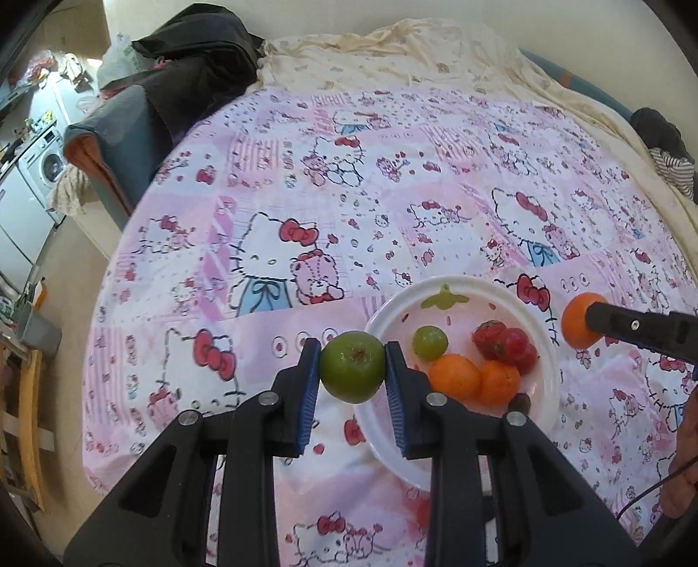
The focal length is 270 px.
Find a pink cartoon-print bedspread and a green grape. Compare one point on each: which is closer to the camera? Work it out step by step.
Pink cartoon-print bedspread: pixel (306, 196), depth: about 31.9 cm
Green grape: pixel (430, 343), depth: about 20.9 cm
Depths: 20.9 < 31.9
Closer: green grape
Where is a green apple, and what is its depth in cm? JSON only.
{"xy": [352, 371], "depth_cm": 10.5}
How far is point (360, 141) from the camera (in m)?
0.397
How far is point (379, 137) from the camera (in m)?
0.407
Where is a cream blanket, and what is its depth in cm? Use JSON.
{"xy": [393, 52], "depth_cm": 85.8}
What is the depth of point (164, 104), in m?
0.327
